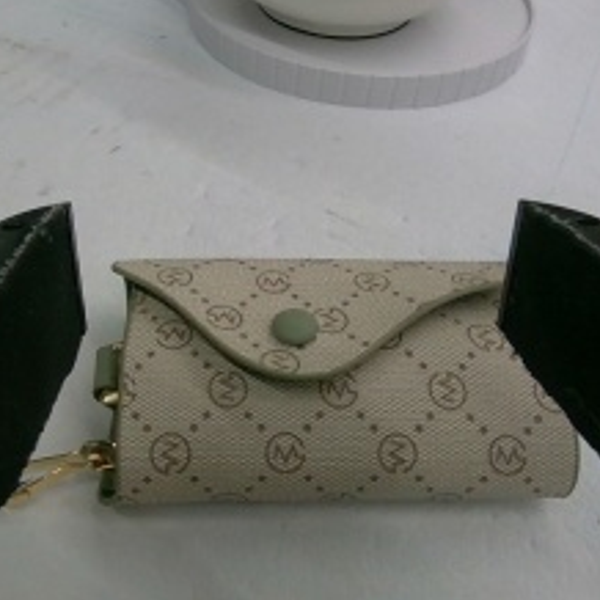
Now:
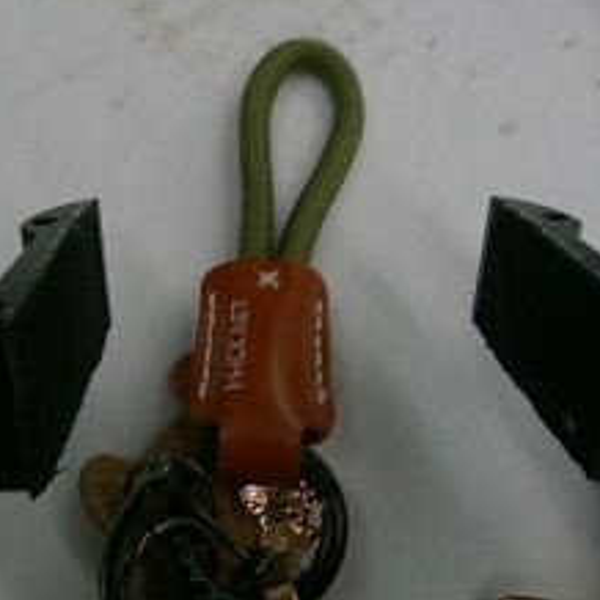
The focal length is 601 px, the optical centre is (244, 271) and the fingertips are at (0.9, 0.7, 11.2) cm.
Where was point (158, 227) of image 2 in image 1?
out of view
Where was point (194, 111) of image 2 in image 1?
out of view
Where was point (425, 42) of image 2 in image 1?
out of view
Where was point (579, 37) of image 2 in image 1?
[102, 125]
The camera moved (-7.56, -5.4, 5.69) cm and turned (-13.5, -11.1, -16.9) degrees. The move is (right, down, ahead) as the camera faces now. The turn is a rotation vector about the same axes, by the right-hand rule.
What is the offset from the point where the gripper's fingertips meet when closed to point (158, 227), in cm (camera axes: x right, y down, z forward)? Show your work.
In image 1: out of view, so can't triangulate
Estimated depth ~ 12.9 cm
Right of the camera = (x - centre x) * depth / focal length = (158 - 244) * 12.9 / 601 = -1.8 cm
Down from the camera = (y - centre y) * depth / focal length = (227 - 271) * 12.9 / 601 = -0.9 cm
Offset = (right, down, depth) - fingertips = (-1.8, -0.9, 12.9) - (0.9, 0.7, 11.2) = (-2.7, -1.6, 1.7) cm
Is that point where the fingertips would close? no
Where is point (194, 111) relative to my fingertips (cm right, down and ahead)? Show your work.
In image 1: out of view, so can't triangulate
Estimated depth ~ 14.4 cm
Right of the camera = (x - centre x) * depth / focal length = (194 - 244) * 14.4 / 601 = -1.2 cm
Down from the camera = (y - centre y) * depth / focal length = (111 - 271) * 14.4 / 601 = -3.8 cm
Offset = (right, down, depth) - fingertips = (-1.2, -3.8, 14.4) - (0.9, 0.7, 11.2) = (-2.1, -4.5, 3.2) cm
Is that point where the fingertips would close? no
